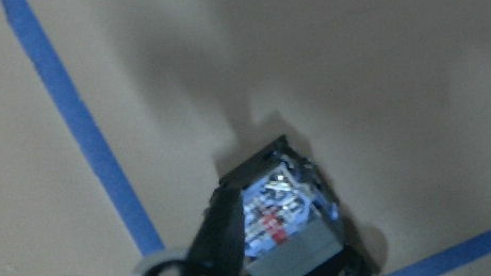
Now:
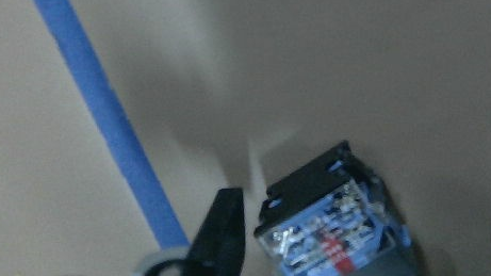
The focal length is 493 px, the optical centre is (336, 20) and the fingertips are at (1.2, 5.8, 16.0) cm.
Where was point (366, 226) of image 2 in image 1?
[296, 202]
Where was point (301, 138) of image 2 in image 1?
[248, 134]
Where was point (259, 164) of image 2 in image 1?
[212, 159]
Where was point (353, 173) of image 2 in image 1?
[286, 160]
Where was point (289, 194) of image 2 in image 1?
[234, 181]
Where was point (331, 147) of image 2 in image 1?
[271, 141]
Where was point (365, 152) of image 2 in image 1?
[302, 144]
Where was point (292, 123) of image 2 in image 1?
[238, 122]
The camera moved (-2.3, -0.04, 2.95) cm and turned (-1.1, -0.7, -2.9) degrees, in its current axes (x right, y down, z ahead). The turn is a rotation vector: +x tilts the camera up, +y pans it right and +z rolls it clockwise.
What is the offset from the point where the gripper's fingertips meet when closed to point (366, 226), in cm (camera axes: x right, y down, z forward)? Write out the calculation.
Same point in image 1: (296, 202)
Lens distortion: small
Without the rotation = (296, 202) rotated by (1.1, 0.7, 2.9) degrees = (293, 189)
Parallax in x = 293 − 366 = -73 px
Pixels from centre = 293 − 336 = -43 px
Depth = (focal length × move right − pixels from centre × move ahead) ÷ parallax = (493 × (-2.3) − (-43) × 2.95) ÷ (-73) = (-1133.9 − (-126.85)) ÷ (-73) = -1007.05 ÷ (-73) = 13.8 cm
Right of the camera = (x − centre x) × depth ÷ focal length = (366 − 336) × 13.8 ÷ 493 = 0.8 cm
Down from the camera = (y − centre y) × depth ÷ focal length = (226 − 20) × 13.8 ÷ 493 = 5.8 cm
From the fingertips = (right, down, depth) − fingertips = (0.8, 5.8, 13.8) − (1.2, 5.8, 16.0) = (-0.4, 0.0, -2.2) cm
Between the fingers? yes
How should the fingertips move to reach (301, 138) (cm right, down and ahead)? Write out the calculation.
Same point in image 1: (248, 134)
Lens distortion: small
Without the rotation = (248, 134) rotated by (1.1, 0.7, 2.9) degrees = (249, 119)
Parallax in x = 249 − 301 = -52 px
Pixels from centre = 249 − 336 = -87 px
Depth = (focal length × move right − pixels from centre × move ahead) ÷ parallax = (493 × (-2.3) − (-87) × 2.95) ÷ (-52) = (-1133.9 − (-256.65)) ÷ (-52) = -877.25 ÷ (-52) = 16.9 cm
Right of the camera = (x − centre x) × depth ÷ focal length = (301 − 336) × 16.9 ÷ 493 = -1.2 cm
Down from the camera = (y − centre y) × depth ÷ focal length = (138 − 20) × 16.9 ÷ 493 = 4.0 cm
From the fingertips = (right, down, depth) − fingertips = (-1.2, 4.0, 16.9) − (1.2, 5.8, 16.0) = (-2.4, -1.8, 0.9) cm
Between the fingers? maybe
